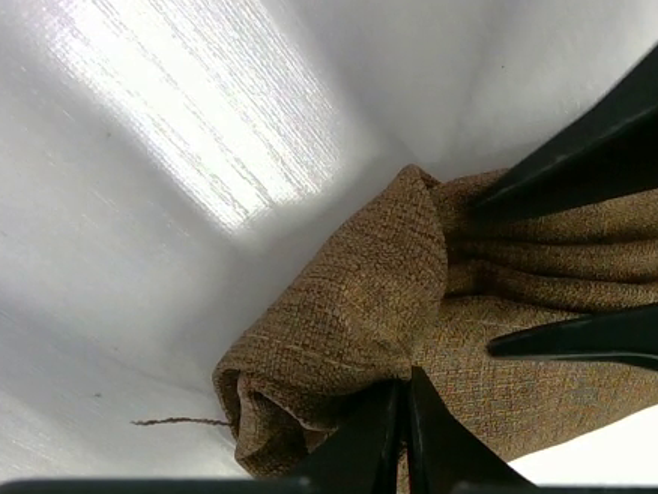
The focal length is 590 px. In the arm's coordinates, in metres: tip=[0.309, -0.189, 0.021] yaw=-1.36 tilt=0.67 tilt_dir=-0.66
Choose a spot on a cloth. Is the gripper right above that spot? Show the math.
Cloth: at (413, 284)
Spot straight below the gripper: (377, 361)
Gap right in the image: about -0.003 m
Gap up in the image: about 0.030 m
Image right, in the arm's axes = (cos(yaw), sin(yaw)) = (cos(-1.36), sin(-1.36)) = (0.209, -0.978)
Image up, in the arm's axes = (-sin(yaw), cos(yaw)) = (0.978, 0.209)
Move = gap right * image right + gap up * image up = -0.003 * (0.209, -0.978) + 0.030 * (0.978, 0.209) = (0.029, 0.009) m
Target = tip + move = (0.309, -0.189) + (0.029, 0.009) = (0.338, -0.180) m
Distance to move = sqrt(0.029^2 + 0.009^2) = 0.030 m
Lined up (within 0.02 m)? 0.030 >= 0.02, so no
